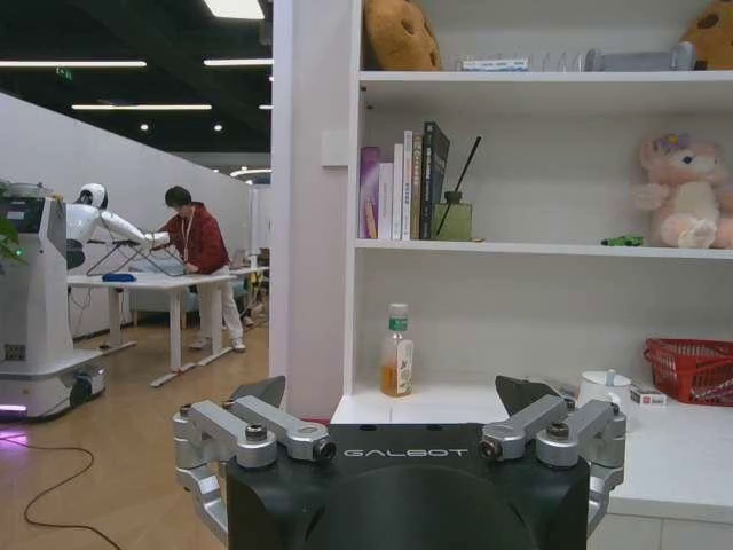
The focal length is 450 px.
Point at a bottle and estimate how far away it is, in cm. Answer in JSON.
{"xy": [395, 369], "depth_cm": 98.4}
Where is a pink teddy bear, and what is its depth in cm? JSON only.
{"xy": [683, 195], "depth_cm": 100.8}
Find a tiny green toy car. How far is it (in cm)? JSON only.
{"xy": [627, 240], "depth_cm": 96.3}
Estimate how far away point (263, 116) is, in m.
5.927
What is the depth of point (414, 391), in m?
1.040
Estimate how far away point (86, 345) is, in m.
4.223
